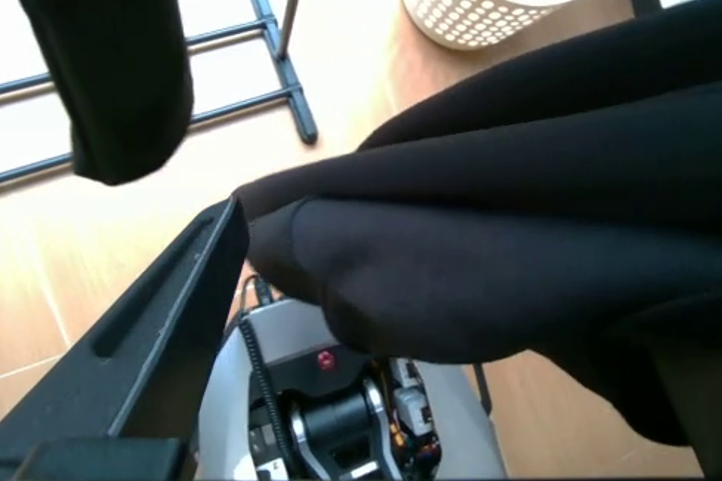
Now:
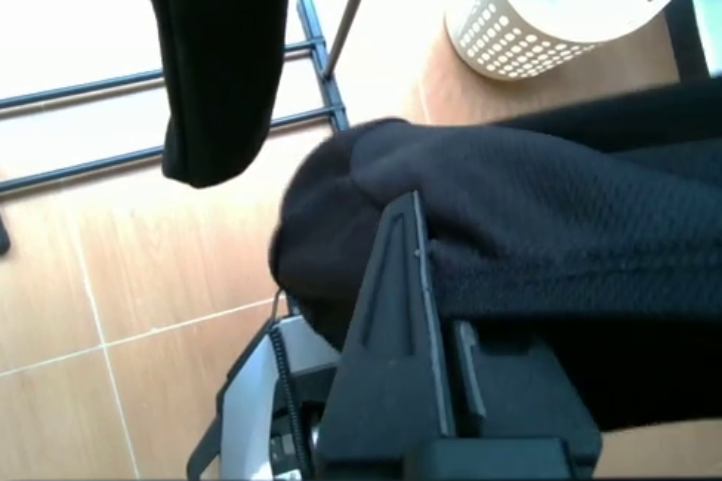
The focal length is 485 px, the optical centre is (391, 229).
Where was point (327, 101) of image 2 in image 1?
[284, 82]
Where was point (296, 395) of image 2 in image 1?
[273, 385]
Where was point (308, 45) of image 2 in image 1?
[259, 24]
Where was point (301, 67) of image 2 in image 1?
[253, 48]
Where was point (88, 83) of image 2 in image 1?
[20, 79]
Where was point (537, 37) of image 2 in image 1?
[494, 3]
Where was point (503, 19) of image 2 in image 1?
out of view
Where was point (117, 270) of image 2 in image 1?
[77, 272]
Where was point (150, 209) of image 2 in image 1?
[106, 207]
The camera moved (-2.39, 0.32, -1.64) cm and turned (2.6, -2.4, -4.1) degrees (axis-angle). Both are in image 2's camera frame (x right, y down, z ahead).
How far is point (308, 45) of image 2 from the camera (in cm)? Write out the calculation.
Match in image 1: (259, 24)
Lens distortion: small
Without the rotation = (259, 24) rotated by (-2.6, 2.4, 4.1) degrees = (296, 43)
Disparity in x = 296 − 308 = -12 px
Pixels from centre = 296 − 391 = -95 px
Depth = (focal length × move right − pixels from centre × move ahead) / disparity = (485 × (-2.39) − (-95) × (-1.64)) / (-12) = (-1159.15 − 155.8) / (-12) = -1314.95 / (-12) = 109.6 cm
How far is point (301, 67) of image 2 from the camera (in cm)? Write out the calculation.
Match in image 1: (253, 48)
Lens distortion: small
Without the rotation = (253, 48) rotated by (-2.6, 2.4, 4.1) degrees = (289, 66)
Disparity in x = 289 − 301 = -12 px
Pixels from centre = 289 − 391 = -102 px
Depth = (focal length × move right − pixels from centre × move ahead) / disparity = (485 × (-2.39) − (-102) × (-1.64)) / (-12) = (-1159.15 − 167.28) / (-12) = -1326.43 / (-12) = 110.5 cm
